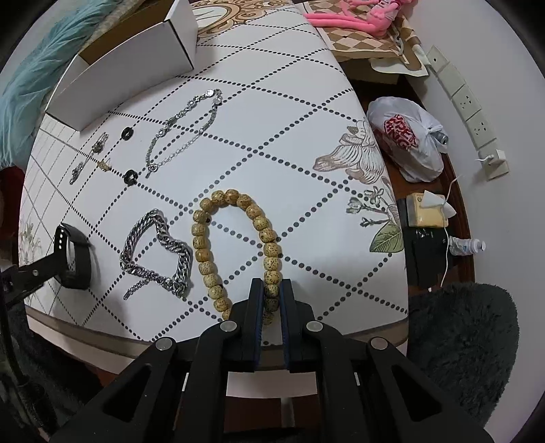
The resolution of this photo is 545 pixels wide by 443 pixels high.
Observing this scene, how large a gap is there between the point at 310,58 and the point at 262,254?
186 mm

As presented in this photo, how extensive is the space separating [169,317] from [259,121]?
0.160 m

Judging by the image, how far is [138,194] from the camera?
0.145 m

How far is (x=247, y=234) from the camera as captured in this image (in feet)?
0.442

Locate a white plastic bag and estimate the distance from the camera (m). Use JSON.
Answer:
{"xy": [405, 139], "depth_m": 0.413}

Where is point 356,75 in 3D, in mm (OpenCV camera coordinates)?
(274, -500, 491)

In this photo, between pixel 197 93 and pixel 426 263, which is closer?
pixel 197 93

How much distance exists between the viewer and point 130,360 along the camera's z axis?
131 mm

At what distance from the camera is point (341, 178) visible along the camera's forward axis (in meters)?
0.134

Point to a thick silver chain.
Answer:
(155,256)

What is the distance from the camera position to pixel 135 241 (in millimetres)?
140

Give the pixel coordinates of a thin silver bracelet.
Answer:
(184, 125)

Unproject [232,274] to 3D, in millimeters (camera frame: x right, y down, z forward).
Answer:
(-25, 27, 133)

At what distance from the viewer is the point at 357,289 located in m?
0.126

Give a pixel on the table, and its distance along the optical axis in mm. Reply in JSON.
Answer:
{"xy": [290, 119], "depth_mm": 141}

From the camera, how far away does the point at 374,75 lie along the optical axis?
0.465m

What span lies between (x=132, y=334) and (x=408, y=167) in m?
0.698

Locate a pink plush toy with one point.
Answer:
(358, 13)

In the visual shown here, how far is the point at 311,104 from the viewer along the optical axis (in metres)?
0.141

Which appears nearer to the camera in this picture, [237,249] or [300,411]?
[237,249]

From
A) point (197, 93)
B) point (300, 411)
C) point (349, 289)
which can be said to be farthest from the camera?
point (300, 411)

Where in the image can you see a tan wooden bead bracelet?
[235, 238]

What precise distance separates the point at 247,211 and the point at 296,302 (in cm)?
6.5
